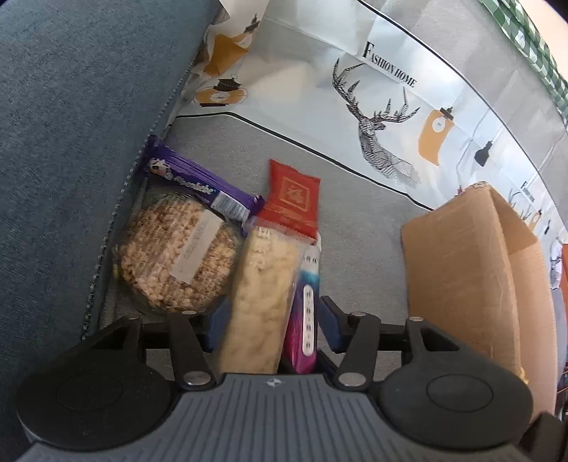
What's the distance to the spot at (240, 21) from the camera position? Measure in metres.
About 0.206 metres
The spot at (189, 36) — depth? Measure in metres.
About 0.163 metres
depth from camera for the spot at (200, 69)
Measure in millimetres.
About 279 millimetres
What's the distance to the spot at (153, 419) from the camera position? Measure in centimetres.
About 4.3 centimetres
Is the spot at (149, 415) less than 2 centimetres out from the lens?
Nope
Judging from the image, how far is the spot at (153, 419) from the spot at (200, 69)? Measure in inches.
About 14.0 inches
